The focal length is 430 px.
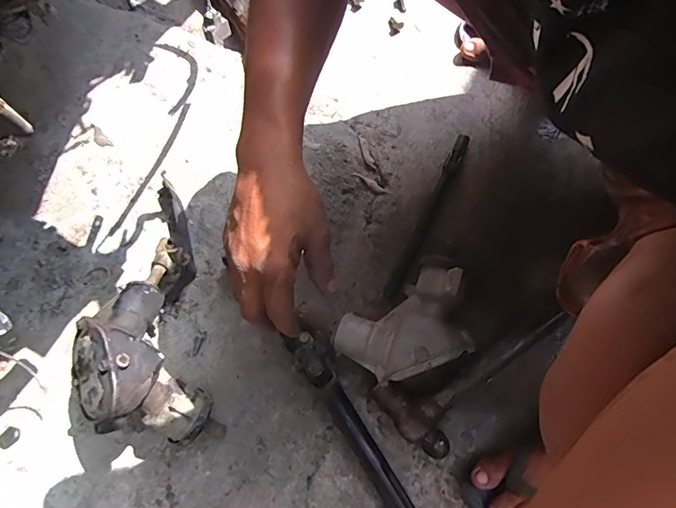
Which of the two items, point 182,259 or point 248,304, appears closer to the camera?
point 248,304

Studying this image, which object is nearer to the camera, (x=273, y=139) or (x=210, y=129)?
(x=273, y=139)

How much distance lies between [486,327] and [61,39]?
31.13 inches

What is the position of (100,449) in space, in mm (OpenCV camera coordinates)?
(-297, 243, 538)

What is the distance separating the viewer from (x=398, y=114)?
663mm

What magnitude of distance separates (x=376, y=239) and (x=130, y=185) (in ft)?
1.239

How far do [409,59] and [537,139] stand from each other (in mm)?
244

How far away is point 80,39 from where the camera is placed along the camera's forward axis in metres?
0.712

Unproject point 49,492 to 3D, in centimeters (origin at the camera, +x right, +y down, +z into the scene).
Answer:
(-35.3, 29.1, 52.6)

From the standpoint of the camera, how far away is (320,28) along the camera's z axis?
0.365m

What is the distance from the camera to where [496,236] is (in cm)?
60.9

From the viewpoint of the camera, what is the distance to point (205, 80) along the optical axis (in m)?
0.674

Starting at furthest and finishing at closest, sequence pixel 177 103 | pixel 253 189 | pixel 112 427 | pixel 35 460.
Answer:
pixel 177 103 > pixel 35 460 > pixel 112 427 > pixel 253 189

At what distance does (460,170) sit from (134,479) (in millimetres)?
594

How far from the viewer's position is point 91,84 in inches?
27.23

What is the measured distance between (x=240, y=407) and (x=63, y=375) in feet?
0.779

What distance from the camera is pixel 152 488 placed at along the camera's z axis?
0.524 m

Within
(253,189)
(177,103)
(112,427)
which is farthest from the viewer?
(177,103)

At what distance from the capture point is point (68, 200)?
0.638 meters

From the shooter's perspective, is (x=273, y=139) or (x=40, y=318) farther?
(x=40, y=318)

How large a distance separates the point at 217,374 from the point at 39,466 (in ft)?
0.796

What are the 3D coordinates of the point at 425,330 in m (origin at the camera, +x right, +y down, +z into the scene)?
(0.097, 0.084, 0.479)

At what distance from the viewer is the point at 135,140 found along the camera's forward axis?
658mm
